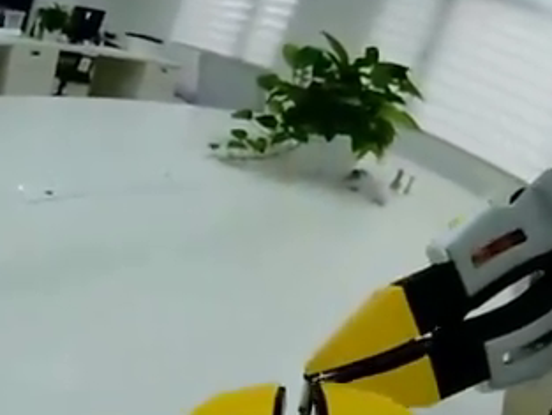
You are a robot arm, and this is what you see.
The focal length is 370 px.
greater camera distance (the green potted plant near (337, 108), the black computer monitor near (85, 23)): The black computer monitor.
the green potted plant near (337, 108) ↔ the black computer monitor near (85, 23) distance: 3139mm.
